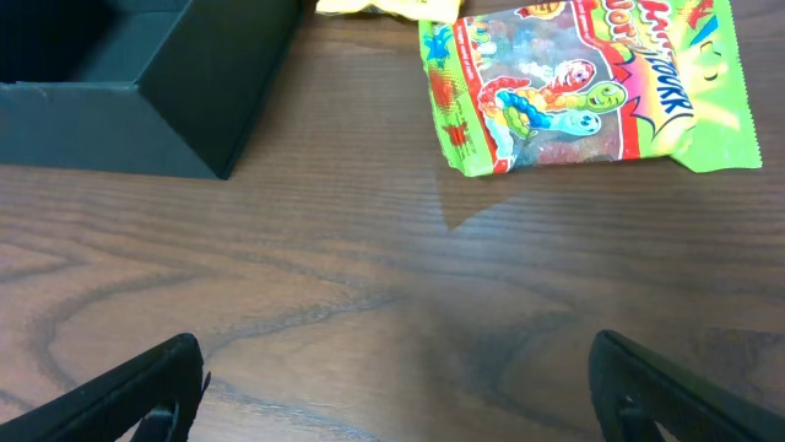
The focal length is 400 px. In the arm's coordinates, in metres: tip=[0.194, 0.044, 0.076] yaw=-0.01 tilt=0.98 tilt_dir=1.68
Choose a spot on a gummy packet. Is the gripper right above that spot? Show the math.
Gummy packet: pixel (559, 91)
Spot straight below the gripper: (423, 407)
Error right in the image: about 0.082 m
Error up in the image: about 0.150 m
Image right, in the arm's axes = (cos(yaw), sin(yaw)) = (cos(-0.01), sin(-0.01)) = (1.000, -0.010)
Image up, in the arm's axes = (-sin(yaw), cos(yaw)) = (0.010, 1.000)
Move = error right * image right + error up * image up = 0.082 * (1.000, -0.010) + 0.150 * (0.010, 1.000) = (0.084, 0.149) m
Target = tip + move = (0.194, 0.044) + (0.084, 0.149) = (0.278, 0.193) m
Distance to move = sqrt(0.084^2 + 0.149^2) = 0.171 m
Lined up (within 0.02 m)? 0.171 >= 0.02, so no
